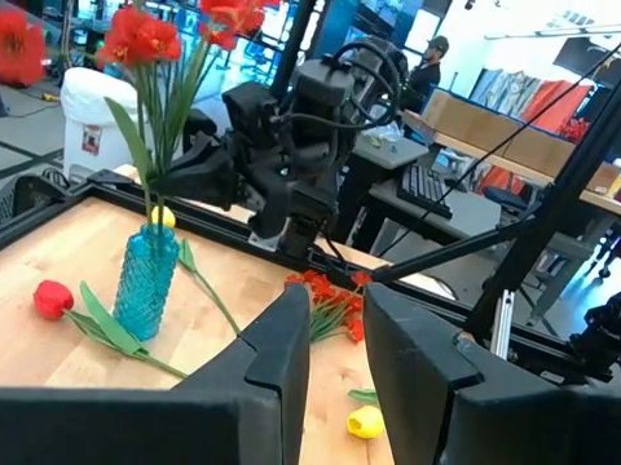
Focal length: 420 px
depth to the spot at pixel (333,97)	17.0 in
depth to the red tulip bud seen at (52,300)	17.9 in
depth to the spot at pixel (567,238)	120.4 in
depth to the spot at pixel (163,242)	17.4 in
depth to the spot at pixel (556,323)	117.2 in
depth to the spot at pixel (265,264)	29.6 in
